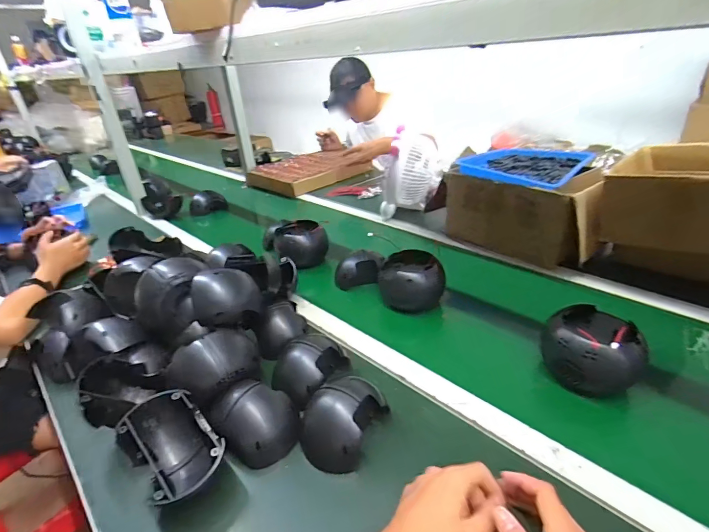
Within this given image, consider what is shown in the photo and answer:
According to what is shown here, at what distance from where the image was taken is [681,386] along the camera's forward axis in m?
0.533

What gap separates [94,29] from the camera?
1075mm

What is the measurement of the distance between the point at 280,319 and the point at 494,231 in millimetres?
558

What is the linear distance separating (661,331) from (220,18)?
91.0 centimetres

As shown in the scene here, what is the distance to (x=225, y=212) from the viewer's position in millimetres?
1338

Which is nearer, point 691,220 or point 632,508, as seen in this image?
point 632,508

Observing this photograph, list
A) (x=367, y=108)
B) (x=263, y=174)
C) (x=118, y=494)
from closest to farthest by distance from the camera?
(x=118, y=494) < (x=263, y=174) < (x=367, y=108)

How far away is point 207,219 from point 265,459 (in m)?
1.042

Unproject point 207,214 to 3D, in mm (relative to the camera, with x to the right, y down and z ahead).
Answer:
(-515, -181, 1316)

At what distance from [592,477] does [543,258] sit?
0.512 metres

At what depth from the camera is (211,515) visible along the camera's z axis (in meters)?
0.439

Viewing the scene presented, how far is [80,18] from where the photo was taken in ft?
3.475

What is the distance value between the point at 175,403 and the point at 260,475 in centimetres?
14.4

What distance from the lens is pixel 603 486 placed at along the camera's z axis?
1.360 feet

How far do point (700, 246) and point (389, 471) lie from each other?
72.9 centimetres

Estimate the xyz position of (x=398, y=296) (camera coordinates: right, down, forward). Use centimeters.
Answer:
(8.5, 5.8, 72.6)

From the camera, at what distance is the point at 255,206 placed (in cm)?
150.2

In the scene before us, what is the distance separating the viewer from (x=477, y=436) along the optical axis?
0.486 metres

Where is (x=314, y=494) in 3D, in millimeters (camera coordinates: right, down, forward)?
(-50, 286, 472)

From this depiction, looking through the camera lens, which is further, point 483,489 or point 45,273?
point 45,273

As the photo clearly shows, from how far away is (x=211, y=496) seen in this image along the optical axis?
44.6cm

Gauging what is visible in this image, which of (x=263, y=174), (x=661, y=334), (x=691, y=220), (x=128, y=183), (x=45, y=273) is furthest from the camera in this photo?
(x=263, y=174)

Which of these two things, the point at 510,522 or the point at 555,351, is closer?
the point at 510,522
